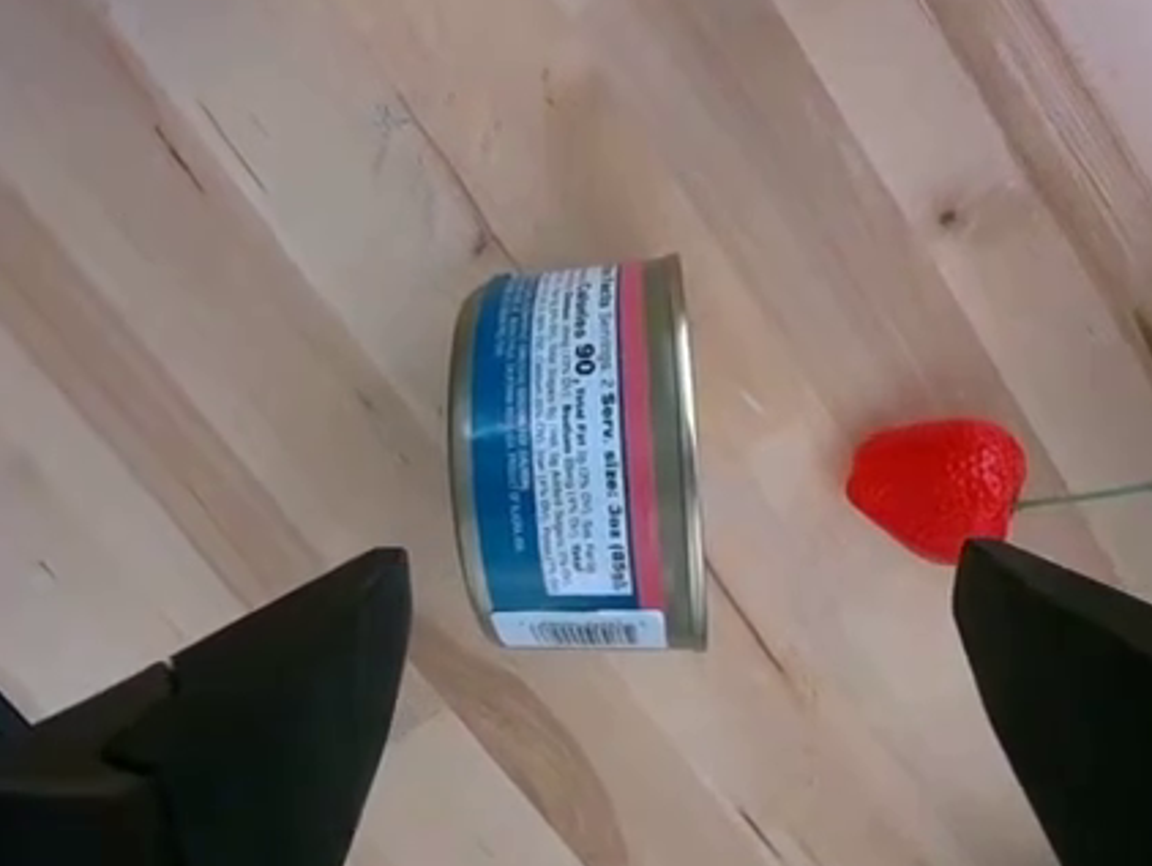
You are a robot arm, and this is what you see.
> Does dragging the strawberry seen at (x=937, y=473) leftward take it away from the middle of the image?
No
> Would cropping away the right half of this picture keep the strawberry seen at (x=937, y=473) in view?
No
